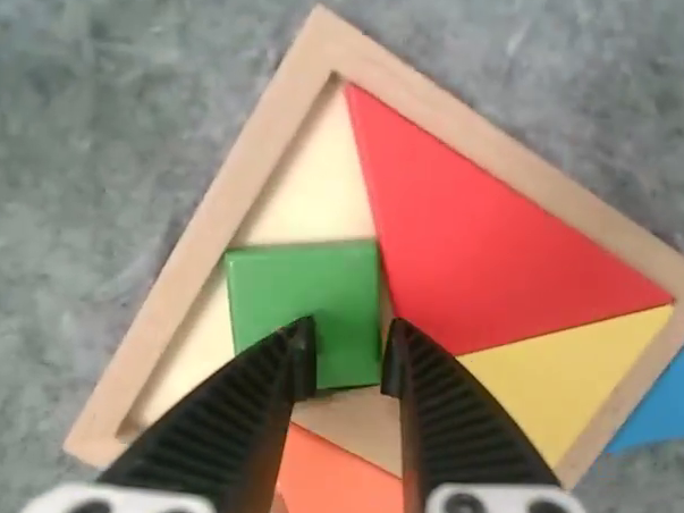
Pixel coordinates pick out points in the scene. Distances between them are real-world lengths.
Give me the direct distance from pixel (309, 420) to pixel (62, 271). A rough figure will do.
7 centimeters
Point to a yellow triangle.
(548, 372)
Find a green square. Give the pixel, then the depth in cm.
(304, 293), 12 centimeters
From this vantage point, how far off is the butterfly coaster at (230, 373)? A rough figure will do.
not found
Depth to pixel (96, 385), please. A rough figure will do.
13 centimeters
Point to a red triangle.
(469, 232)
